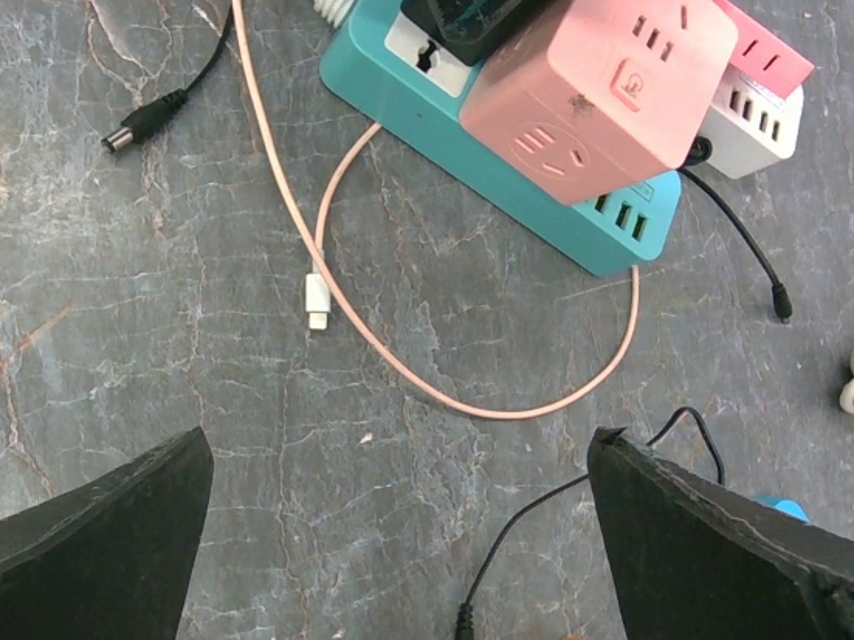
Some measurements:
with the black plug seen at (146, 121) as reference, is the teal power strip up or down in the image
Down

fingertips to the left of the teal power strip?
Yes

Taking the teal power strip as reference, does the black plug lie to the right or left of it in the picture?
Left

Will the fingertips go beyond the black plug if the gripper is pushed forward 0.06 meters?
No

